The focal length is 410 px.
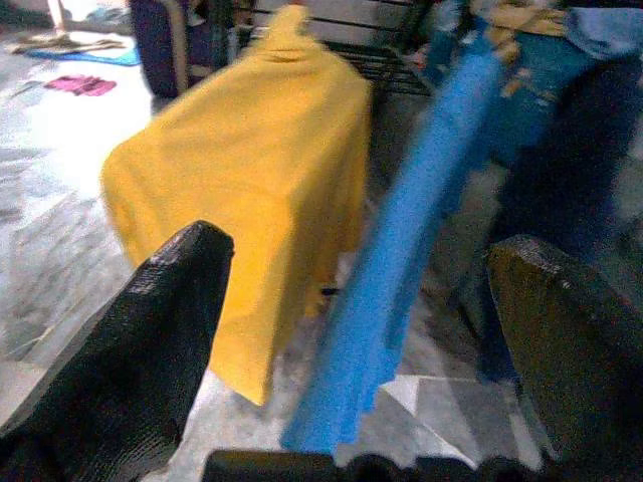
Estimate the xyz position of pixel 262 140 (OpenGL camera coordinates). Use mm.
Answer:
(-49, 81, -344)

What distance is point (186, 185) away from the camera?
0.291 m

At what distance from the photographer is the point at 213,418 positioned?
811 millimetres

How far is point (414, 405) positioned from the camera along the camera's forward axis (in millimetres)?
925

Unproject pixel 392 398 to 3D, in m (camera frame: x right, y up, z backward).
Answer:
(0.162, -0.369, -0.929)

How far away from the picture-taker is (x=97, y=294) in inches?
39.21

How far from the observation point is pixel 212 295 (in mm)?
87

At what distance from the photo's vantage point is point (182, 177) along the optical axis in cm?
28.5

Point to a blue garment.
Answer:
[411,231]

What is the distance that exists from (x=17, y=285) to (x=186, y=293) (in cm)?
115.5

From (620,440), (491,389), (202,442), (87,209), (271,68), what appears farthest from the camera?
(87,209)

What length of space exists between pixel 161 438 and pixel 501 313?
0.258ft

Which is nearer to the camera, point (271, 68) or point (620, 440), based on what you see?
point (620, 440)

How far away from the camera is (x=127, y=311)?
64mm

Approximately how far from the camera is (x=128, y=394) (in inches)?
2.39

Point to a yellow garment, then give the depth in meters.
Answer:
(252, 171), 0.340 meters

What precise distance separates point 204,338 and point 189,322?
11 millimetres

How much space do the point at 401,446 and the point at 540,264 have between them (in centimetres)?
88.0

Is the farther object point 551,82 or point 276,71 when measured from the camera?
point 551,82
